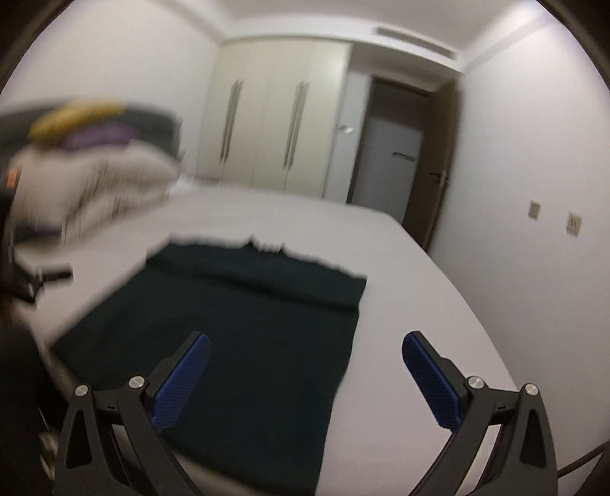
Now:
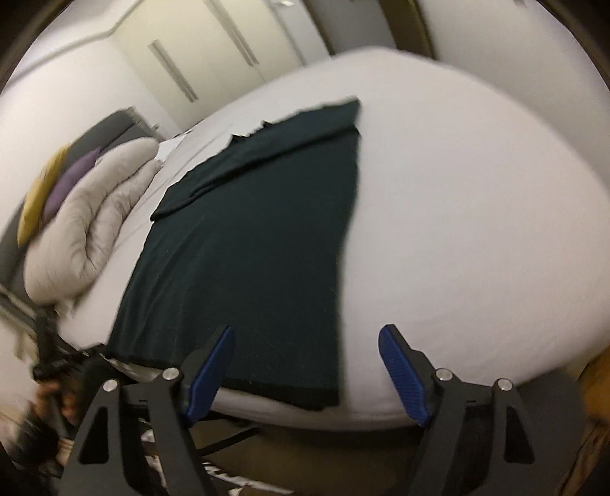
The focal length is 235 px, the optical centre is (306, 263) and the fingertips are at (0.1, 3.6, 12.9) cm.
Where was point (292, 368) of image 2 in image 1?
[277, 465]
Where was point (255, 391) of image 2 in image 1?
[239, 480]
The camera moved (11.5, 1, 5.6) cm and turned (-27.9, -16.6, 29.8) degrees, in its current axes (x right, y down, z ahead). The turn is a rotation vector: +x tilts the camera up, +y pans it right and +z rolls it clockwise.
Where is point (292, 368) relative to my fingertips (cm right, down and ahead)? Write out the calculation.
Match in image 1: (277, 465)
Lens distortion: too large to triangulate
Depth by eye ≈ 15.6 cm
Right of the camera ≈ -1.0 cm
Down from the camera ≈ 7.5 cm
Offset = (right, down, depth) - fingertips = (-1.0, 7.5, 15.6) - (0.1, 3.6, 12.9) = (-1.1, 3.9, 2.7) cm
Between the fingers? no
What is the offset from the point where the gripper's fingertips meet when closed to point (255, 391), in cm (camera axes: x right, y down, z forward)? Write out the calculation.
Match in image 1: (239, 480)
Lens distortion: too large to triangulate
Depth by eye ≈ 15.7 cm
Right of the camera ≈ -3.9 cm
Down from the camera ≈ 9.8 cm
Offset = (right, down, depth) - fingertips = (-3.9, 9.8, 15.7) - (0.1, 3.6, 12.9) = (-4.0, 6.2, 2.8) cm
Between the fingers? no
